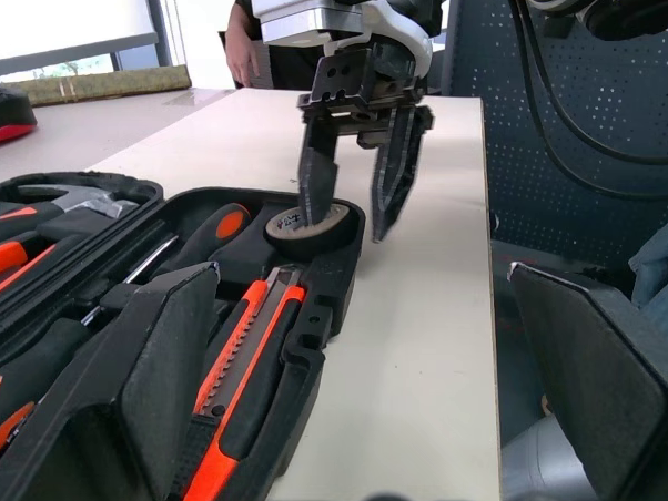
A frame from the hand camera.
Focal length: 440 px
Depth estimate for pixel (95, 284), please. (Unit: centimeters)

Looking through the camera, pixel (95, 284) is about 22.3 centimeters away.

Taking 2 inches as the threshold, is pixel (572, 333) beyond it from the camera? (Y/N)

Y

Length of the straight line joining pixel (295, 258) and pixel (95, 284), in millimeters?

The distance of pixel (295, 258) from pixel (95, 284) is about 106 millimeters.

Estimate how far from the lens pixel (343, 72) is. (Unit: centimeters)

The estimated depth of pixel (343, 72) from the camera is 24.3 centimeters.

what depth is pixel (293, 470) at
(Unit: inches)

Measured from the camera, pixel (293, 470) is 6.2 inches away.

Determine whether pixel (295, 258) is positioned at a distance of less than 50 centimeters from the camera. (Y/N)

Y

